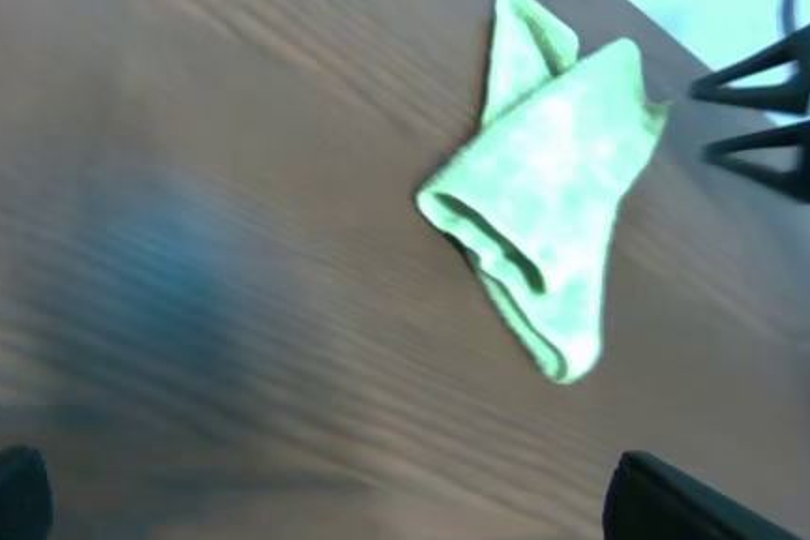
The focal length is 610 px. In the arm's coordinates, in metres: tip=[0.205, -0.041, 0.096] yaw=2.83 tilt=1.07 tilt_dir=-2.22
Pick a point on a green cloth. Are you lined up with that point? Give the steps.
Green cloth: pixel (524, 197)
Where the gripper would land, going straight down: (117, 537)
Gap right in the image ≈ 0.162 m
Gap up in the image ≈ 0.160 m
Image right, in the arm's axes = (cos(yaw), sin(yaw)) = (cos(2.83), sin(2.83)) = (-0.952, 0.307)
Image up, in the arm's axes = (-sin(yaw), cos(yaw)) = (-0.307, -0.952)
Move = gap right × image right + gap up × image up = 0.162 × (-0.952, 0.307) + 0.160 × (-0.307, -0.952) = (-0.203, -0.103) m
Target = tip + move = (0.205, -0.041) + (-0.203, -0.103) = (0.002, -0.144) m
Length of the move = √((-0.203)² + (-0.103)²) = 0.228 m
Lined up (within 0.02 m)? 0.228 ≥ 0.02, so no
